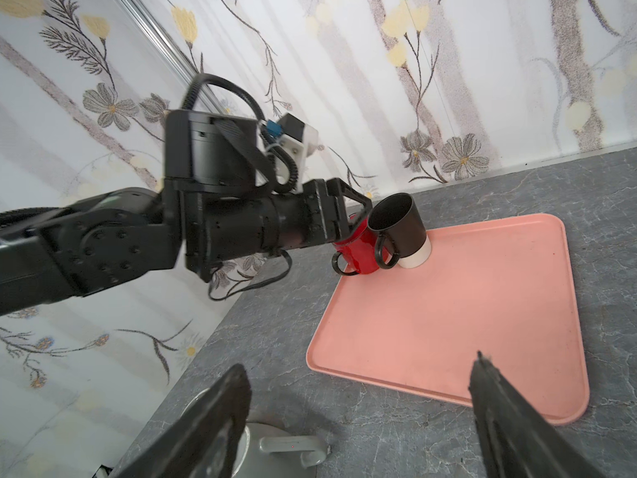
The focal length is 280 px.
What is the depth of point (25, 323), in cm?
52.8
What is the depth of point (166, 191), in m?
0.23
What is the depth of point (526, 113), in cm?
51.6
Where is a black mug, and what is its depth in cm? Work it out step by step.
Position in the image: (403, 230)
Edges: (377, 238), (423, 225)
Span in pixels = √((423 − 377)² + (238 − 225)²) = 48 px
Actual span ≈ 8.0 cm
Distance from the camera = focal length × actual span / span in pixels = 280 × 8.0 / 48 = 46.7 cm
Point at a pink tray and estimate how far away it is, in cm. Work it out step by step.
Position in the image: (406, 326)
Edges: (442, 400), (480, 222)
Span in pixels = √((480 − 442)² + (400 − 222)²) = 182 px
Actual span ≈ 26.6 cm
Distance from the camera = focal length × actual span / span in pixels = 280 × 26.6 / 182 = 40.9 cm
